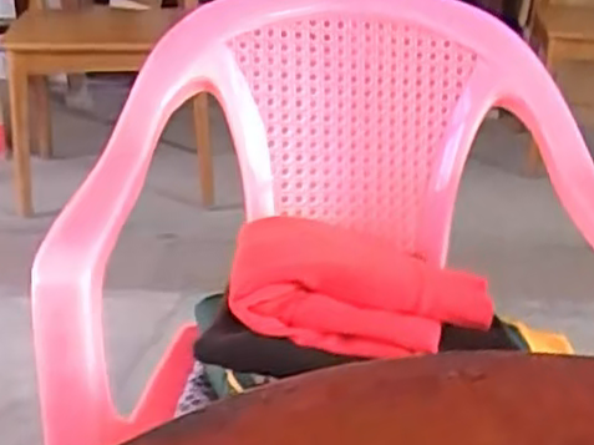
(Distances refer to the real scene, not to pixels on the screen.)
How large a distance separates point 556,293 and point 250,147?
942 millimetres

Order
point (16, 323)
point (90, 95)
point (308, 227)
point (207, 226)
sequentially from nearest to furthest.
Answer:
1. point (308, 227)
2. point (16, 323)
3. point (207, 226)
4. point (90, 95)

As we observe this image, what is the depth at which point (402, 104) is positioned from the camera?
97.8cm

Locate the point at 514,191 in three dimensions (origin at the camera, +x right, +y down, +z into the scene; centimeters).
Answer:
(54.8, -7.8, 215.9)

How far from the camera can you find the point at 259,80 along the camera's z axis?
3.180 feet

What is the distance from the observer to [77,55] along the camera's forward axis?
1.862 m

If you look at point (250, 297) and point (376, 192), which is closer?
point (250, 297)

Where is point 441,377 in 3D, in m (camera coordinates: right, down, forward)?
(0.104, 0.111, 0.627)

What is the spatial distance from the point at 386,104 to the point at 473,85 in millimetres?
100

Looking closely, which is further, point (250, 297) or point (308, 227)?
point (308, 227)

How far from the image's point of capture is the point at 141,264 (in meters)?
2.008

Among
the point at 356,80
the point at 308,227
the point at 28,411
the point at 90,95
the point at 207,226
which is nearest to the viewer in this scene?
the point at 308,227

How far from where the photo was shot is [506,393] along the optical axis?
606mm

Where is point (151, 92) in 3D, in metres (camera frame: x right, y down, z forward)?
(-0.147, -0.132, 0.894)

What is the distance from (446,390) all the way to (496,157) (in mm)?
1682

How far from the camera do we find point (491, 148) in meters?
2.208

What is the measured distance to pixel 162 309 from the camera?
1671 millimetres

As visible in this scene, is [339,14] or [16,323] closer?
[339,14]

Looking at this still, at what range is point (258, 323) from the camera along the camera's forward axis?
0.769 m

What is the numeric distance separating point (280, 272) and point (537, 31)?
1.825 meters

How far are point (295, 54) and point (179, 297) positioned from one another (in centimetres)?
80.1

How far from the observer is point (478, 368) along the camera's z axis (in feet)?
2.077

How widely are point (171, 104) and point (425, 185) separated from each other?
299mm
